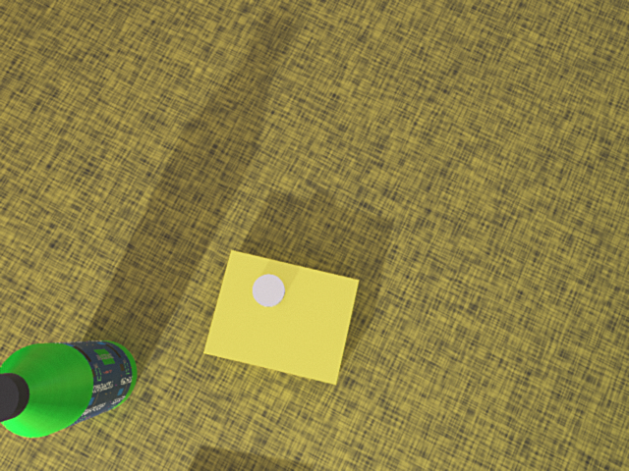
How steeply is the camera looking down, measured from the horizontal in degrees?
79

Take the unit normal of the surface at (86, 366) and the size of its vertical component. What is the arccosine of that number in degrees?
90

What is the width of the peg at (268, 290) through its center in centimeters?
3

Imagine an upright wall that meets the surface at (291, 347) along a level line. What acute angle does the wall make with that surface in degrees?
90

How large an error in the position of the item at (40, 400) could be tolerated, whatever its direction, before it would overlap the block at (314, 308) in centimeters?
7

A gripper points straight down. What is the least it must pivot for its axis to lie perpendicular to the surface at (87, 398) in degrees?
90

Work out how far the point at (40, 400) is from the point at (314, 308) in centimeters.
23

